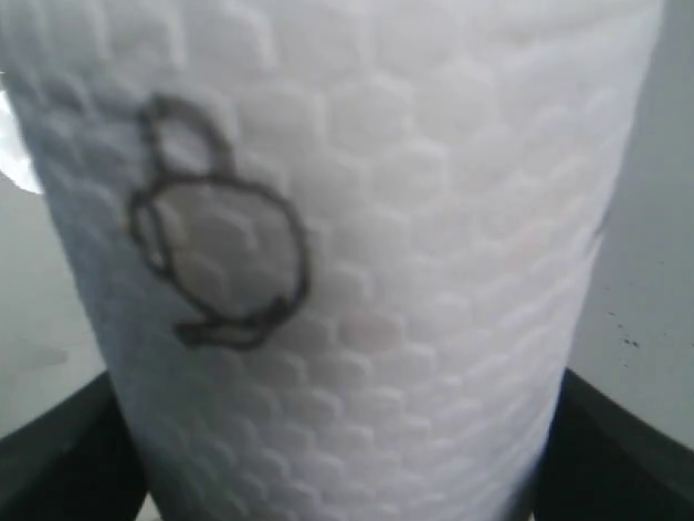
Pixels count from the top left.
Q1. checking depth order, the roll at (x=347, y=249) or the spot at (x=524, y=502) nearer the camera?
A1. I'd say the roll at (x=347, y=249).

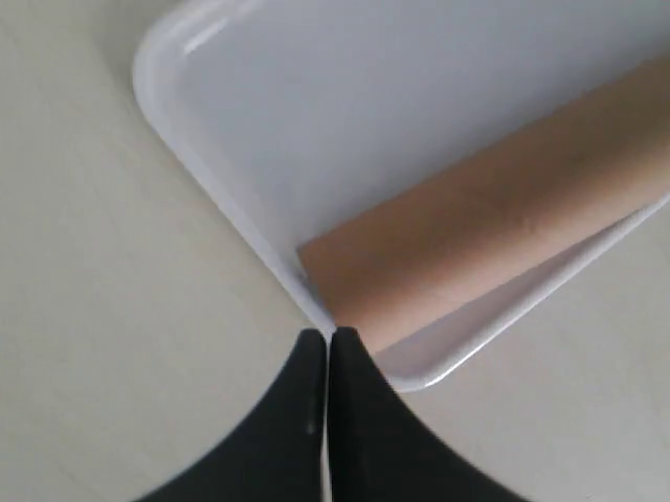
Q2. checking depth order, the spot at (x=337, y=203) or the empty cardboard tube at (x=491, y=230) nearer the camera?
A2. I'd say the empty cardboard tube at (x=491, y=230).

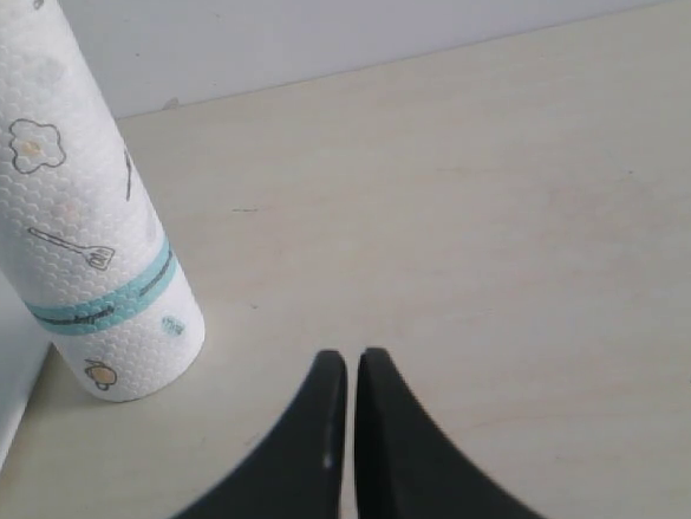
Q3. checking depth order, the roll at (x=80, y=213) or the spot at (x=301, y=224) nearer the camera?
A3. I'd say the roll at (x=80, y=213).

